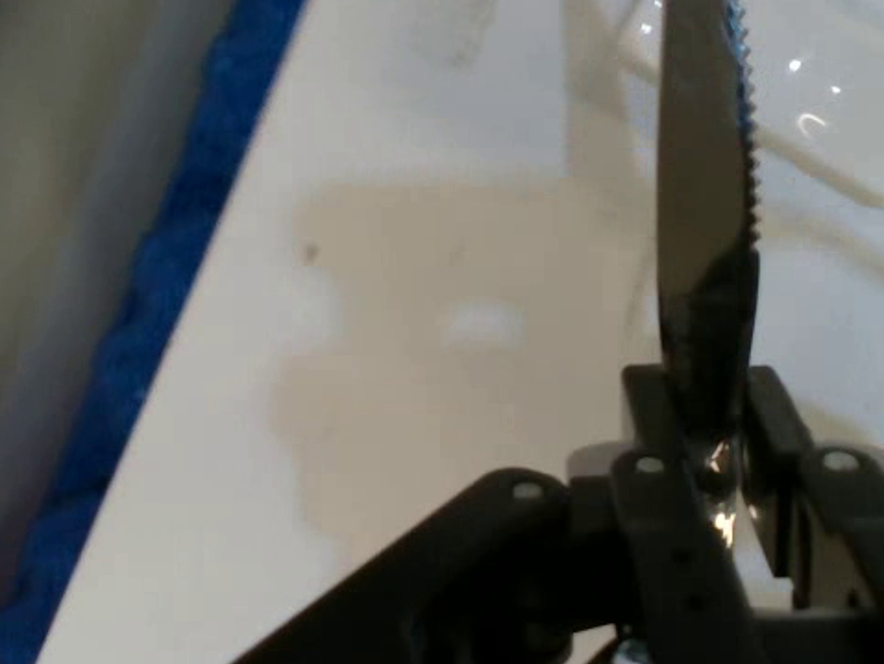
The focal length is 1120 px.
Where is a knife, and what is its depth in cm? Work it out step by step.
Location: (707, 226)
Edges: (657, 167), (753, 167)
Span in the image = 753 - 657 = 96 px
Actual span ≈ 1.4 cm
Distance = focal length · actual span / span in the image = 1120 · 1.4 / 96 = 16.3 cm
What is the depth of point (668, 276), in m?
0.161
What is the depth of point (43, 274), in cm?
48.2
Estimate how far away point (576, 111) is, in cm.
27.8
